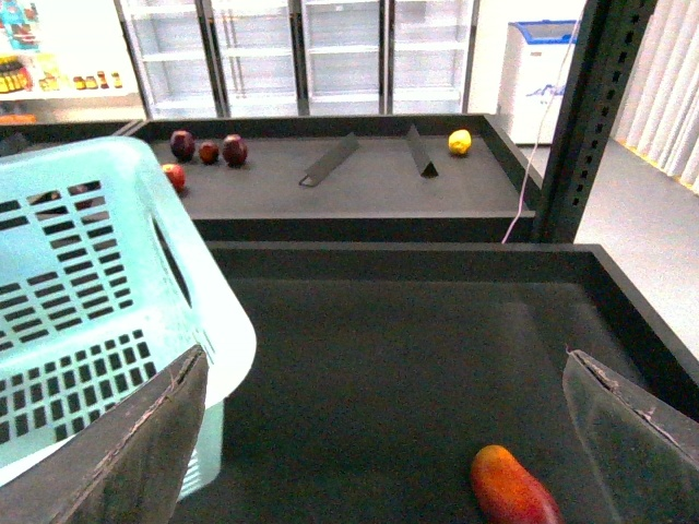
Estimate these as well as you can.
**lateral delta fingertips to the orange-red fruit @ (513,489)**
right 156 millimeters

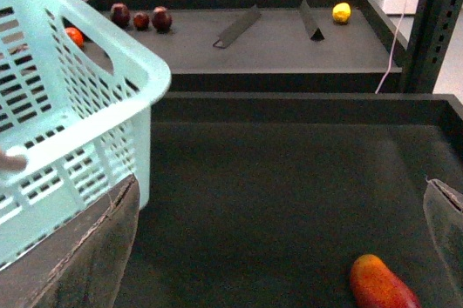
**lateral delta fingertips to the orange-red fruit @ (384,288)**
right 158 millimeters

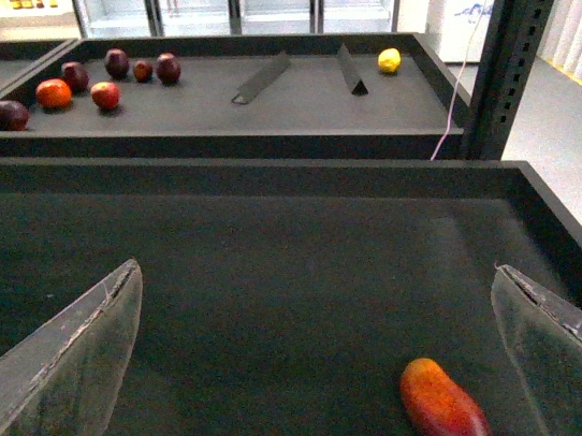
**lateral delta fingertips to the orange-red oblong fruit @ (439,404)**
right 153 millimeters

